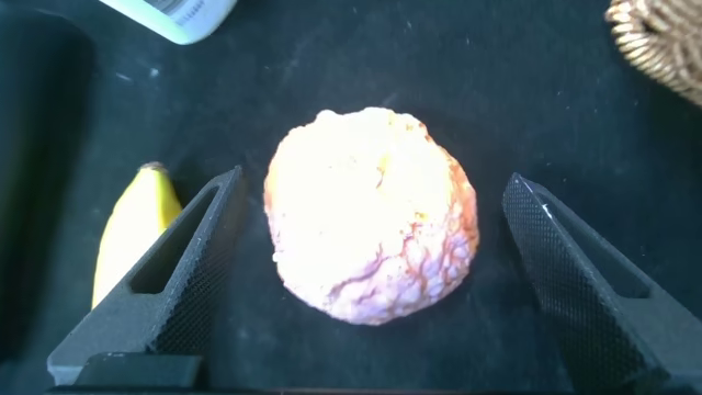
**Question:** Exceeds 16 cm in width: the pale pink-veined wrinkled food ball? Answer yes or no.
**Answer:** No.

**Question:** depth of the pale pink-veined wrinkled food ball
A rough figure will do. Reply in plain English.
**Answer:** In camera coordinates, the pale pink-veined wrinkled food ball has a depth of 10 cm.

